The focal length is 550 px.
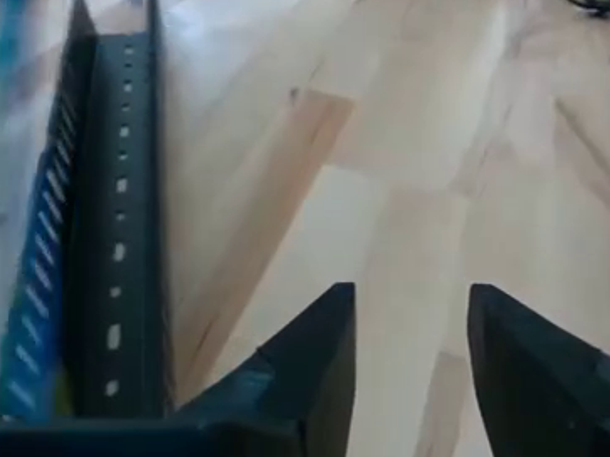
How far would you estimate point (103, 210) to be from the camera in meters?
0.31

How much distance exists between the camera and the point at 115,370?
24.6 centimetres

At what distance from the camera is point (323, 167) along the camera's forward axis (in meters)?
0.34

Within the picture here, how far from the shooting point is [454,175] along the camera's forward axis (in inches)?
13.24

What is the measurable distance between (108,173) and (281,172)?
100mm

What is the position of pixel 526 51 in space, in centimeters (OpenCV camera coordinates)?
(18.9, -15.2, 44.2)

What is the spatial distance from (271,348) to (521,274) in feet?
0.79

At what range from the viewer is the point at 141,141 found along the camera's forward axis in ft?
1.12

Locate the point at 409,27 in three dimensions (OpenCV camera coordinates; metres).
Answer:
(0.092, -0.176, 0.465)

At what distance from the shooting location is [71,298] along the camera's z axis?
27.0 centimetres

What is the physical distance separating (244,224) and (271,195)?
2.6 cm

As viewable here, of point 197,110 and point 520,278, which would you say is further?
point 197,110

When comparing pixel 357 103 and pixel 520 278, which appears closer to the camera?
pixel 520 278

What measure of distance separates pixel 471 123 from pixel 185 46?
232 millimetres

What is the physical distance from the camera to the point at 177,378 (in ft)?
0.83

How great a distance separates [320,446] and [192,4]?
484 millimetres

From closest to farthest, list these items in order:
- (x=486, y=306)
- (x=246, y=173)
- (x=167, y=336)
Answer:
(x=486, y=306)
(x=167, y=336)
(x=246, y=173)

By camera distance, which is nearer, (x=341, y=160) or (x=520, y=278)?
(x=520, y=278)

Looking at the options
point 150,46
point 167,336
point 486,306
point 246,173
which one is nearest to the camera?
point 486,306

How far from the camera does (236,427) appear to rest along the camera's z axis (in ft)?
0.13

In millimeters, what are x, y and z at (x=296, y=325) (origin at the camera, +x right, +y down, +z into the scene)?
(-1, 15, 86)

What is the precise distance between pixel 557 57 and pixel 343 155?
230 millimetres

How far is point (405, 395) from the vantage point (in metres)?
0.25
